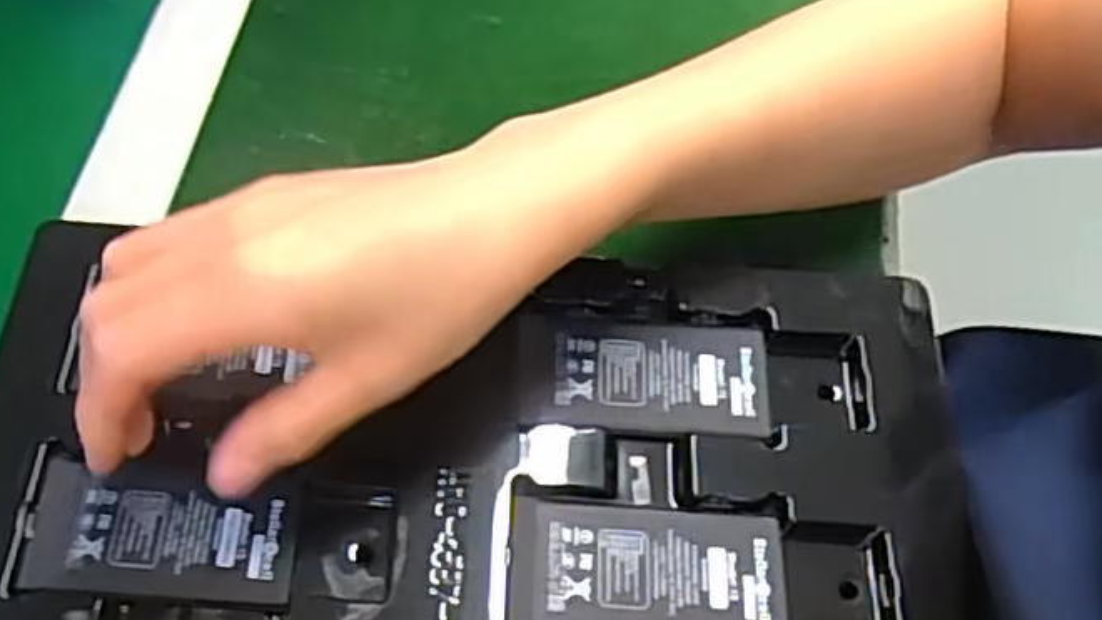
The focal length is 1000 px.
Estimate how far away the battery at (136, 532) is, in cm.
32.7
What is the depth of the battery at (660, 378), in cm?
35.4
